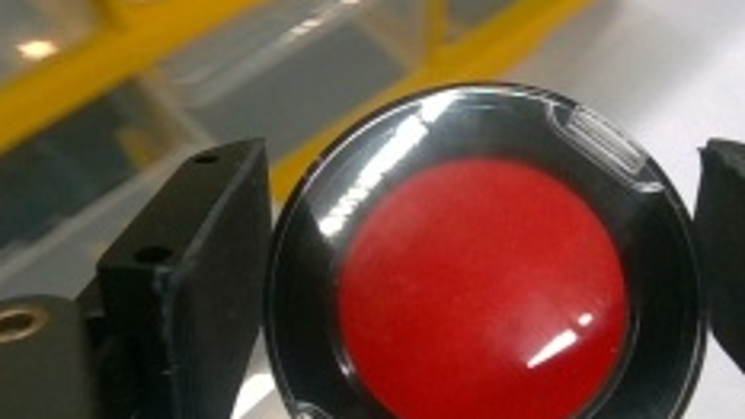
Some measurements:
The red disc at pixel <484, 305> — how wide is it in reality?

Around 1.5 inches

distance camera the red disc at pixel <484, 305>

Around 3.5 inches

